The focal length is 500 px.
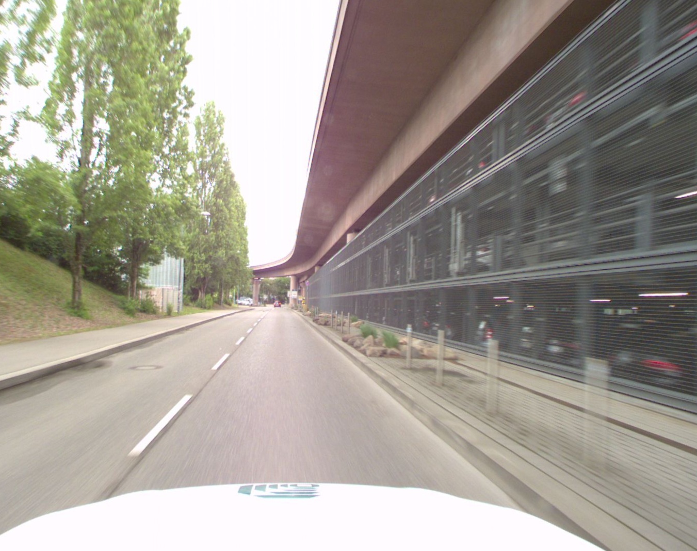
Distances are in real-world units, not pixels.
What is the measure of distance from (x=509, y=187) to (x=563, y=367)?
4.37 meters

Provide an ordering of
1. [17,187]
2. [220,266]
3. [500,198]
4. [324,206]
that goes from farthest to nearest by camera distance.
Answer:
[220,266] → [324,206] → [17,187] → [500,198]

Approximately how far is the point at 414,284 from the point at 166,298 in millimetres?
29706

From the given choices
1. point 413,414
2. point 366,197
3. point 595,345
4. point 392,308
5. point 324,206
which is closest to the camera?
point 413,414

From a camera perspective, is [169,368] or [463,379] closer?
[463,379]

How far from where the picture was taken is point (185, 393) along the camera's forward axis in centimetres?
782

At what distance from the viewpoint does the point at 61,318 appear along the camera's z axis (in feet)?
69.9

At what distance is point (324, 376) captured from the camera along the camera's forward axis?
9.97 meters

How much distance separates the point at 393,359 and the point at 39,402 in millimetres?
7538

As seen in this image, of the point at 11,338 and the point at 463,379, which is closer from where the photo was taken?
the point at 463,379

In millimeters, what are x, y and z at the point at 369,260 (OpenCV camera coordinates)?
(1025, -869, 30121)

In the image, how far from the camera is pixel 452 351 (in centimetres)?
1365

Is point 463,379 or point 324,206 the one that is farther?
point 324,206

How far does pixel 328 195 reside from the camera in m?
43.0

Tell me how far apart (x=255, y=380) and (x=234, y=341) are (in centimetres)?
887

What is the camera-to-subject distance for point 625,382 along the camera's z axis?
29.9 ft

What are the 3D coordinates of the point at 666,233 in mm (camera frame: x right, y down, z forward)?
(4075, -524, 7319)

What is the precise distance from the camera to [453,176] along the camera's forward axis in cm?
1579

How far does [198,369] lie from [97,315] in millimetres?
17882

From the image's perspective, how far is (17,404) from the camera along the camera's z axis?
657cm

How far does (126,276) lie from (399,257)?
2347 cm

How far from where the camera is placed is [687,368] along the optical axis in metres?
6.78

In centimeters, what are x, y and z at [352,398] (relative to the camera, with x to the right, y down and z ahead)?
(1, 191, 791)
